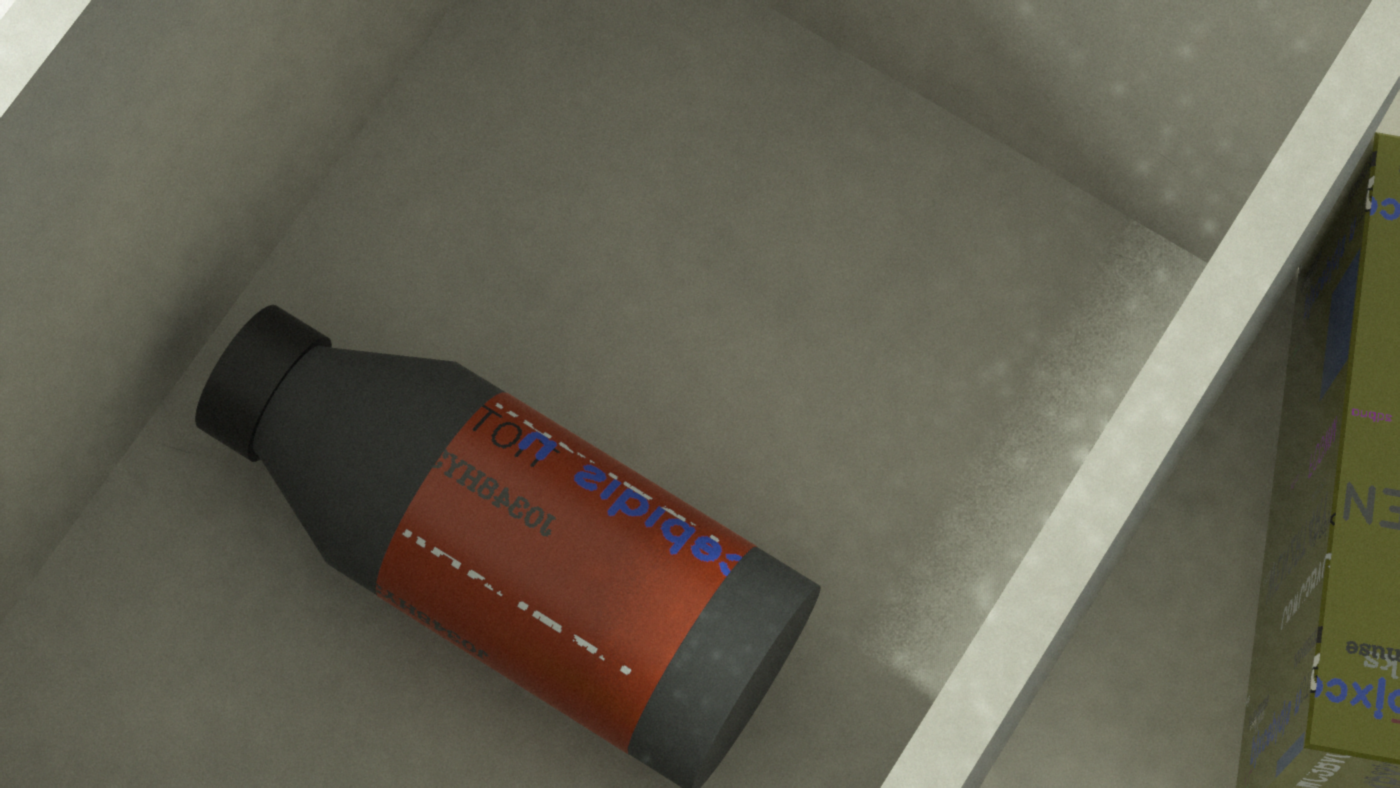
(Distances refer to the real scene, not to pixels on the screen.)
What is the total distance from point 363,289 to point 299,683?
0.288ft

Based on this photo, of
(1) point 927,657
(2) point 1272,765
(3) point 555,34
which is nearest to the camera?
(2) point 1272,765

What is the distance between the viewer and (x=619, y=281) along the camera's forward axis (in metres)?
0.700

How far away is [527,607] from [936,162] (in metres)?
0.150

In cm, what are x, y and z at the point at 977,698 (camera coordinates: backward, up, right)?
(-50.1, -4.7, 4.3)

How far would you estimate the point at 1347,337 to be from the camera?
2.062 feet

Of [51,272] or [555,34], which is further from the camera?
[555,34]

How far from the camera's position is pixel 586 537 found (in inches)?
24.83

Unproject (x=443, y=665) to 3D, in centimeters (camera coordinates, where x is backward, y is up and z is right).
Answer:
(-67.2, -5.6, -5.3)

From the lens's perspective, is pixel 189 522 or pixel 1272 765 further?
pixel 189 522

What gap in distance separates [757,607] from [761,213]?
0.112 meters

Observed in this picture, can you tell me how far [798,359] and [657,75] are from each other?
0.073 m

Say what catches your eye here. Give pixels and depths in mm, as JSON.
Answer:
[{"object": "bottle", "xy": [515, 540], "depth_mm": 631}]

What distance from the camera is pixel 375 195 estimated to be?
70.5cm

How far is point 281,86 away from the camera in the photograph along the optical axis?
64.6 centimetres

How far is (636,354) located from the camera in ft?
2.280

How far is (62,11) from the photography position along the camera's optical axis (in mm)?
535

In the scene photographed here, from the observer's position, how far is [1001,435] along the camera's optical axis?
69.1 cm
